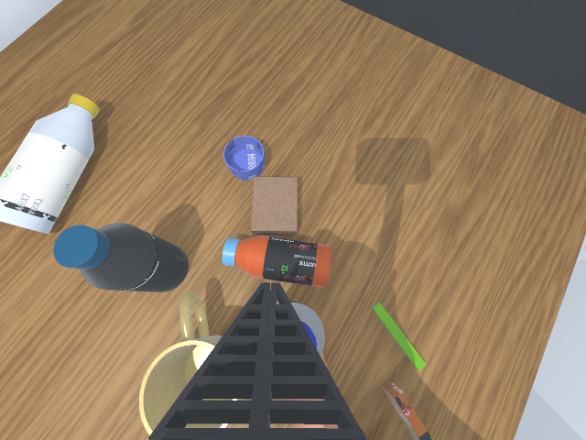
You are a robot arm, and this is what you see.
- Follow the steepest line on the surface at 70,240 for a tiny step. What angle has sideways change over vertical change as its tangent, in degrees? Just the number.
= 90
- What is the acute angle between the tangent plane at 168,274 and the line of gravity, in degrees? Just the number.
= 0
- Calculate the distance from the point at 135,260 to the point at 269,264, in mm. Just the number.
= 119
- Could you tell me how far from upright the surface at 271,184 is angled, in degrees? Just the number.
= 90
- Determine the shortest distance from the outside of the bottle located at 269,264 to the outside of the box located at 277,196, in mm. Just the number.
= 6
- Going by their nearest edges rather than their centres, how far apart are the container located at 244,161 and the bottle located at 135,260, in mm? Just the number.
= 109
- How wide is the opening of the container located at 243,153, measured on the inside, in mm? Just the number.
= 47
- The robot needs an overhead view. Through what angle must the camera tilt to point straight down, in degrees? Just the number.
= 16
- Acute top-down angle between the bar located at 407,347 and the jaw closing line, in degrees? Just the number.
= 55
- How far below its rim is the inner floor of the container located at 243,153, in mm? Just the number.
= 26
